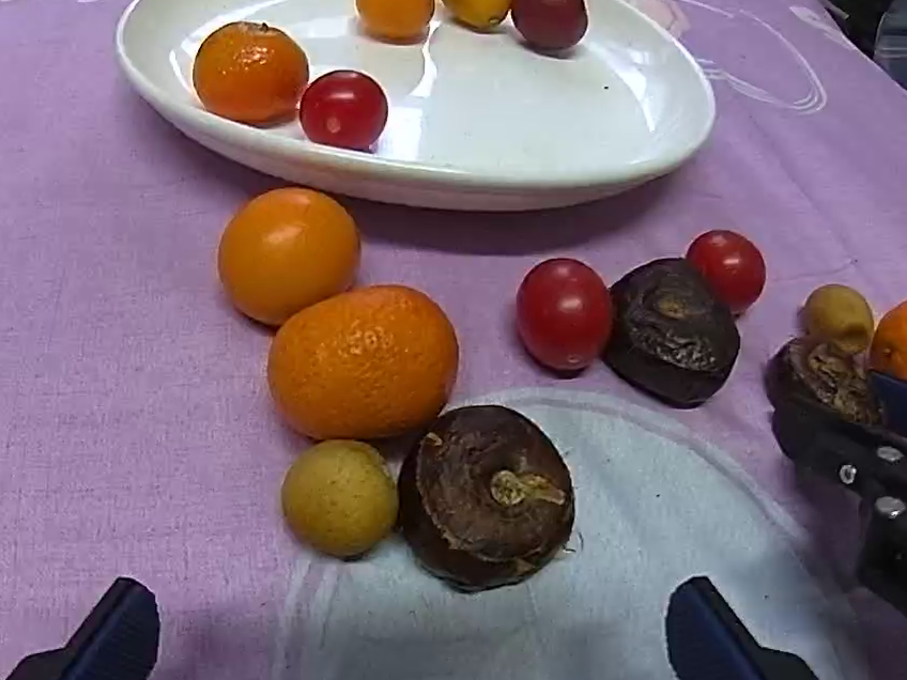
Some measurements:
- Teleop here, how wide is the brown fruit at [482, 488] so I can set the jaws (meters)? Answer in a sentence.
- The real width of the brown fruit at [482, 488] is roughly 0.040 m.
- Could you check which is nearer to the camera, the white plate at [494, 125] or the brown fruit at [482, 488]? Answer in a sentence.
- Of the two, the white plate at [494, 125] and the brown fruit at [482, 488], the one nearest the camera is the brown fruit.
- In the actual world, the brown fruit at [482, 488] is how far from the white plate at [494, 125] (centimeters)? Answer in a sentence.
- Taking depth into account, the brown fruit at [482, 488] and the white plate at [494, 125] are 17.0 cm apart.
